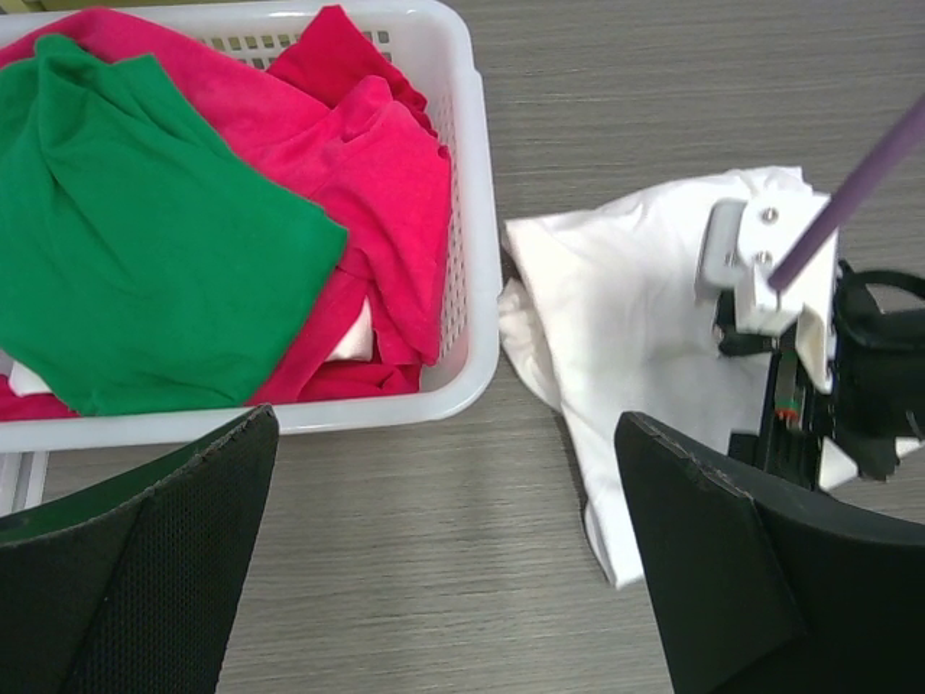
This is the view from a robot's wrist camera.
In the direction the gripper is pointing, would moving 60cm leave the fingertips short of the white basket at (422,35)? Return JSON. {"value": false}
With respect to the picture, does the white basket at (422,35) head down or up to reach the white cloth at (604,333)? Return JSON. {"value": "down"}
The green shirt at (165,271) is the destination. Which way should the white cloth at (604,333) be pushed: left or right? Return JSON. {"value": "left"}
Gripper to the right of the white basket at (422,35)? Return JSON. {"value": true}
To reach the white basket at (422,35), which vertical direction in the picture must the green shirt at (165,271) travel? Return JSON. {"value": "up"}
